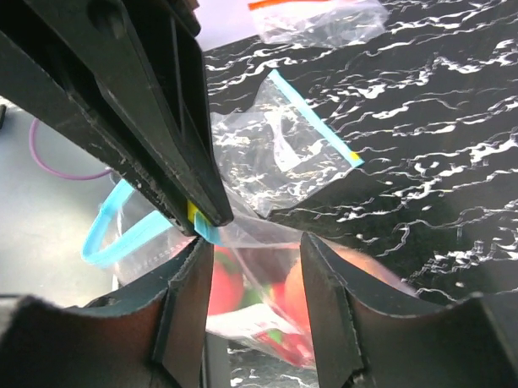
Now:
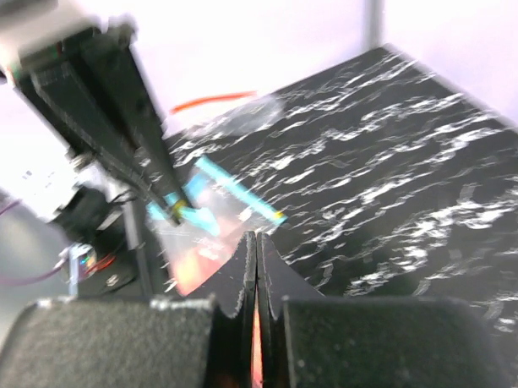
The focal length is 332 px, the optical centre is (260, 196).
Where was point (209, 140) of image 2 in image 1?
[289, 49]
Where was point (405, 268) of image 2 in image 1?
[509, 253]
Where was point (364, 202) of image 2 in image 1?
[474, 159]
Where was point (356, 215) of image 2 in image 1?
[457, 174]
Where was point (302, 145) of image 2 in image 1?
[406, 72]
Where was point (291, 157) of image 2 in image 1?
[388, 85]
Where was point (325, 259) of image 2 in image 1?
[407, 221]
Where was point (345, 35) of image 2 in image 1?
out of view
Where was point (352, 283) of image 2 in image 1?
[436, 257]
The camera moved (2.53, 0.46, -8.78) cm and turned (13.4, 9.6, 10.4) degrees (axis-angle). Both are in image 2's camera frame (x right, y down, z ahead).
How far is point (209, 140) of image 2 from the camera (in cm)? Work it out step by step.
Match in image 1: (289, 49)
Lens distortion: small
With the camera's turn undone = (289, 49) rotated by (-13.4, -9.6, -10.4) degrees = (215, 136)
Parallax in x = 215 - 209 = 6 px, too small to triangulate
Depth by eye ≈ 77.3 cm
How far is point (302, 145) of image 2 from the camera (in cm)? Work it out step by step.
Match in image 1: (406, 72)
Lens distortion: small
With the camera's turn undone = (406, 72) rotated by (-13.4, -9.6, -10.4) degrees = (322, 142)
Parallax in x = 322 - 302 = 20 px
Pixels from centre = 322 - 260 = 62 px
Depth = (focal length × move right - pixels from centre × move ahead) / parallax = (332 × 2.53 - 62 × (-8.78)) / 20 = (839.96 - (-544.36)) / 20 = 1384.32 / 20 = 69.2 cm
